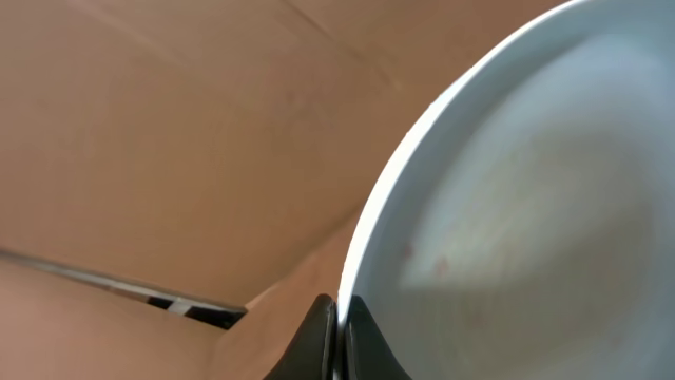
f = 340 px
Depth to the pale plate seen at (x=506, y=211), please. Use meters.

0.12 meters

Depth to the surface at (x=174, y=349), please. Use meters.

0.90 meters

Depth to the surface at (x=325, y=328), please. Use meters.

0.07 meters

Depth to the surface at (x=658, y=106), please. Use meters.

0.13 meters

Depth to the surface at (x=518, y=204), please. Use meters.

0.12 meters

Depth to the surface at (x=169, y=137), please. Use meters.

0.53 meters

